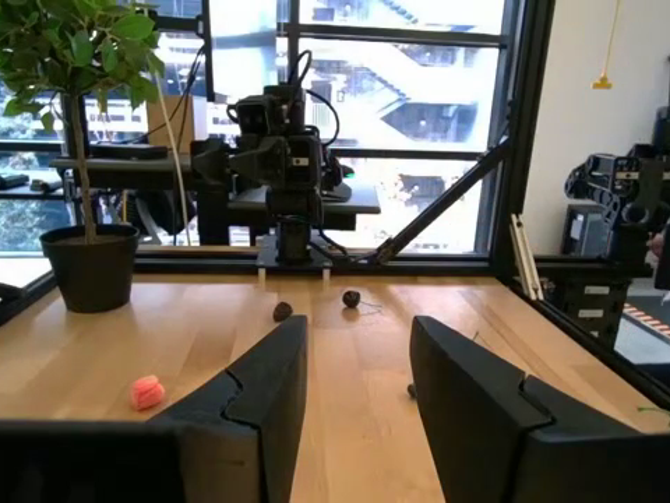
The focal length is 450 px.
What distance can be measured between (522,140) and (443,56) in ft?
9.458

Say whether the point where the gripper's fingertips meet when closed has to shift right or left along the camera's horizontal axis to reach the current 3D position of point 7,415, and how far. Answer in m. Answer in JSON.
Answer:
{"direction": "left", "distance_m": 0.289}

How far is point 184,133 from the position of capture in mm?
1195

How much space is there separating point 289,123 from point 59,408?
1.424ft

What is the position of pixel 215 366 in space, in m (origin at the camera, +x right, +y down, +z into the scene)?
(-0.126, 0.121, 0.470)

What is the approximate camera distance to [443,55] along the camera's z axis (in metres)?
3.283

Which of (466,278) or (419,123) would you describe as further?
(419,123)

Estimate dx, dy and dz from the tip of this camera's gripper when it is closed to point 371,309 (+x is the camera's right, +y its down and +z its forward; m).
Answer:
(0.045, 0.062, 0.529)

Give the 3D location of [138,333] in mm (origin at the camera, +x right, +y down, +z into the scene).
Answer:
(-237, 99, 536)

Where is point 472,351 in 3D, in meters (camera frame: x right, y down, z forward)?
(0.025, 0.018, 0.084)

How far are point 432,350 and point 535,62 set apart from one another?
2.415 feet

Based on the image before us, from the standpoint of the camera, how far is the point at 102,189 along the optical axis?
3.439 ft

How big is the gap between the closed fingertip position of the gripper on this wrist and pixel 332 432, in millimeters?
301

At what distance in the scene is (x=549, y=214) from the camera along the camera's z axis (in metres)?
3.267

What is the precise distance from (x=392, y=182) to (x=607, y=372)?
3.037 meters

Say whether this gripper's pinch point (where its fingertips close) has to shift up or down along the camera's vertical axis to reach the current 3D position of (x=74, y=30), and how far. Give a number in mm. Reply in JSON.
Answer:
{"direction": "up", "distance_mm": 262}

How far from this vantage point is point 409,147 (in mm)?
3416

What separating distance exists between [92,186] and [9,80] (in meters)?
0.569

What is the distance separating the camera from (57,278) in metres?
0.573

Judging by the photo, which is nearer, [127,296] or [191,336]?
[191,336]

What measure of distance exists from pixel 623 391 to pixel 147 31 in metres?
0.656

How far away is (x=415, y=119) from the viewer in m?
3.368

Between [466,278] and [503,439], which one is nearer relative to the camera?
[503,439]

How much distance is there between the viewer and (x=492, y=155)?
73.5 centimetres

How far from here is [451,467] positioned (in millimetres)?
82

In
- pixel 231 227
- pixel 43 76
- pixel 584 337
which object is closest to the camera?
pixel 43 76

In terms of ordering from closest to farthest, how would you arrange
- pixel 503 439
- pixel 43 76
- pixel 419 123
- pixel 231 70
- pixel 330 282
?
pixel 503 439
pixel 43 76
pixel 330 282
pixel 231 70
pixel 419 123
